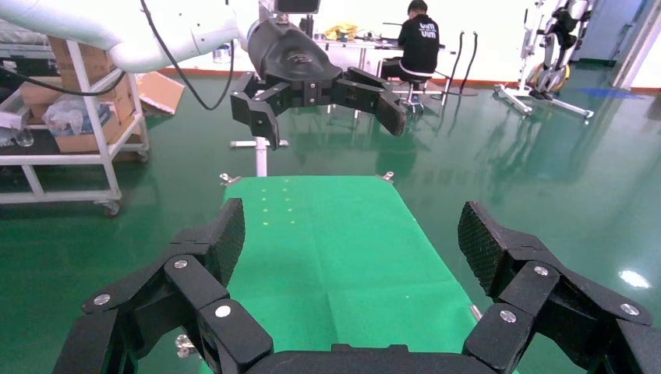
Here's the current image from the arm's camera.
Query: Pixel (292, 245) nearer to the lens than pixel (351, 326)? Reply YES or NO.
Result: NO
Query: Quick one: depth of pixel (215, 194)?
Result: 237 cm
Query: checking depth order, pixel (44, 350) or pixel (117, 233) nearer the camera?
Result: Pixel (44, 350)
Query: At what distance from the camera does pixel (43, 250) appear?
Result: 186 cm
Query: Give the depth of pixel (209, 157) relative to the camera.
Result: 285 cm
